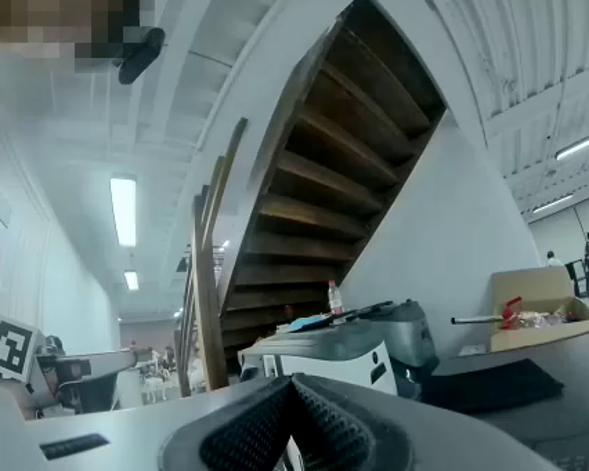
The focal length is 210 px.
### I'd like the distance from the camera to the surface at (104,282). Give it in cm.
Around 268.5 cm.

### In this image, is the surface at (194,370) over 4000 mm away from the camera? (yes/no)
No.

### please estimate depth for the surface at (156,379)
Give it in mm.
Around 2634 mm.

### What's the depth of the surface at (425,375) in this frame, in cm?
Around 96.7 cm.

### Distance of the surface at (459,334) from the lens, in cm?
Around 122.2 cm.

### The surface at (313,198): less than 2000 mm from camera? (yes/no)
Yes.

